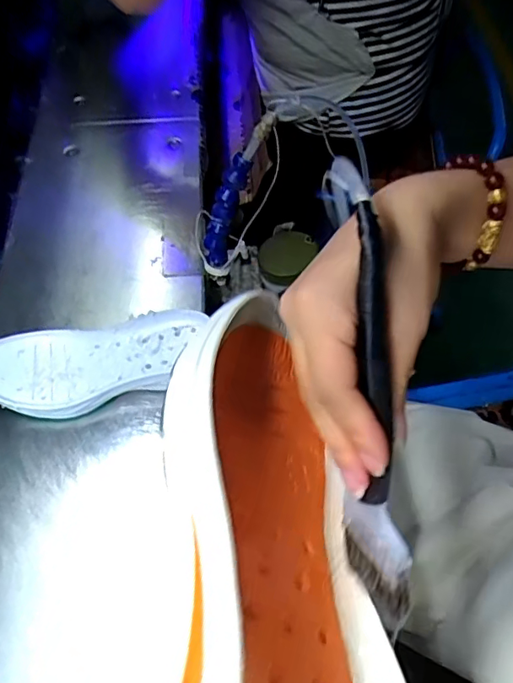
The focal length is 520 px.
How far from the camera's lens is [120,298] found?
0.537 m

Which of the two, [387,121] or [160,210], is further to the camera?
[387,121]

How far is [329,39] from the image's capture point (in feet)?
2.084

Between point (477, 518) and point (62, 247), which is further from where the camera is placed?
point (62, 247)

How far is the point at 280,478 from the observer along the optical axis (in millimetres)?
261

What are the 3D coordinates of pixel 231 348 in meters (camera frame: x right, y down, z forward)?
(-0.014, 0.004, 0.284)

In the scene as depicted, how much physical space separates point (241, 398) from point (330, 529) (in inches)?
3.11

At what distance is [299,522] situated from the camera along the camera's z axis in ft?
0.814

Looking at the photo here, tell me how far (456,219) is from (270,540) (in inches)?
6.50

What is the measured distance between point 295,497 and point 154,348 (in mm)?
265

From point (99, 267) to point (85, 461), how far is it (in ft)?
0.681

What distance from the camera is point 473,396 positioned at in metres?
0.577

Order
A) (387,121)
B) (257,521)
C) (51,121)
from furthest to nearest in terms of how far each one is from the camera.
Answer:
(387,121), (51,121), (257,521)

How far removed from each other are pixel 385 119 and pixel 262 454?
2.247 ft

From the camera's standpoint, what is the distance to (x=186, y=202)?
1.989 feet

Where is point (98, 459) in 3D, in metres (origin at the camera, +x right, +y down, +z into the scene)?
(-0.137, 0.102, 0.448)

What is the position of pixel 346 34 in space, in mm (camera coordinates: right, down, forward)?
(110, -376, 631)

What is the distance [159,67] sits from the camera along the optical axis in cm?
70.3

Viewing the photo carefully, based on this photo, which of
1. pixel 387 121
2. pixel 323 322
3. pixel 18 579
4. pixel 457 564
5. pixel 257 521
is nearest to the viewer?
pixel 323 322

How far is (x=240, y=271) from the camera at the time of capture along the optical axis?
0.618 metres

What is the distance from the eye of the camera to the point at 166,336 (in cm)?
49.2

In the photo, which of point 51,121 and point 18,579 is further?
point 51,121

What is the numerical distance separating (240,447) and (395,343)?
0.291 ft
